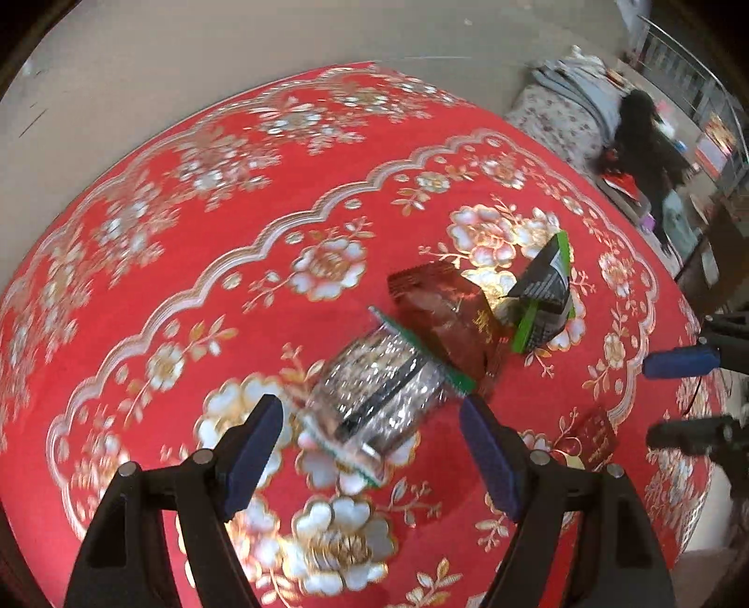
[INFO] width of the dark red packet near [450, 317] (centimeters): 4
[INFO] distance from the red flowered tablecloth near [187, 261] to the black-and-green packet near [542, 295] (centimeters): 22
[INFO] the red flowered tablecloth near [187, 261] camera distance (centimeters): 17
